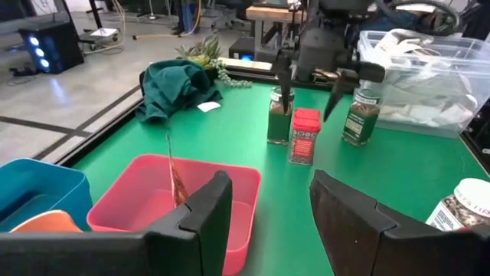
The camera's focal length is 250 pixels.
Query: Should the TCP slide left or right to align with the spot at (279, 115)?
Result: Right
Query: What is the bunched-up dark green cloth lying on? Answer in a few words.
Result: The green tabletop
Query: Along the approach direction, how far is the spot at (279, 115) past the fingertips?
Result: 37.0cm
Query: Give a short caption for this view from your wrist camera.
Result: Spice jars and bins on a green table
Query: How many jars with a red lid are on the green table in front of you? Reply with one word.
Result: One
